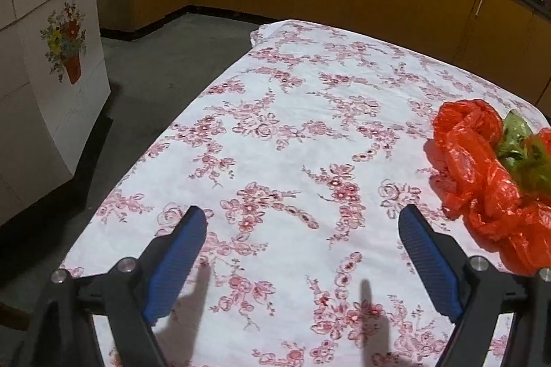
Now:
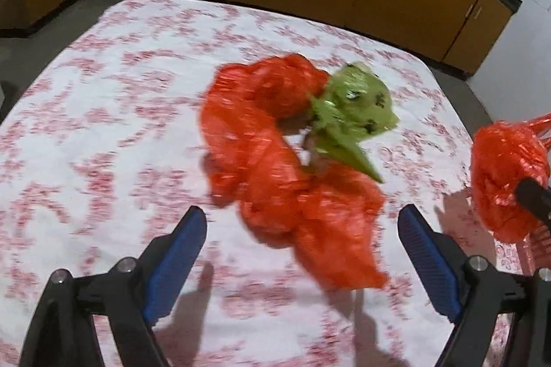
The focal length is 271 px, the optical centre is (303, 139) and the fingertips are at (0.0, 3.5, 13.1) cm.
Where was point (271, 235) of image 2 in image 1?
[491, 241]
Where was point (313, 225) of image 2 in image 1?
[526, 231]
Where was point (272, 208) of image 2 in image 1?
[505, 219]
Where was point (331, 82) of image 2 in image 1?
[506, 127]
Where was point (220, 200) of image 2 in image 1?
[449, 213]
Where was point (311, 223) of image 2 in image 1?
[524, 229]
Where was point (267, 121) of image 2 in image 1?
[492, 153]
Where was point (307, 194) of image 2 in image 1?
[521, 208]
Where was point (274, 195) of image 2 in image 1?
[507, 209]
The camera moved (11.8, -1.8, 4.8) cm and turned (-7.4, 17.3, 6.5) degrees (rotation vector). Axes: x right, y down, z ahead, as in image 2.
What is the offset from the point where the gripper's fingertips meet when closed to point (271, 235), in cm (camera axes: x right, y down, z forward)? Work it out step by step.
Match in image 1: (491, 241)
Lens distortion: too large to triangulate
Depth by eye ≈ 16.8 cm
Right of the camera ≈ -2.1 cm
Down from the camera ≈ 6.3 cm
Offset = (right, down, depth) − fingertips = (-2.1, 6.3, 16.8) − (0.0, 3.5, 13.1) = (-2.1, 2.8, 3.7) cm
If I closed now, would that point be between the fingertips? no
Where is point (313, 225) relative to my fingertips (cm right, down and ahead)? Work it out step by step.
Match in image 1: (526, 231)
Lens distortion: too large to triangulate
Depth by eye ≈ 14.2 cm
Right of the camera ≈ 0.5 cm
Down from the camera ≈ 4.7 cm
Offset = (right, down, depth) − fingertips = (0.5, 4.7, 14.2) − (0.0, 3.5, 13.1) = (0.5, 1.2, 1.1) cm
If I closed now, would that point be between the fingertips? maybe
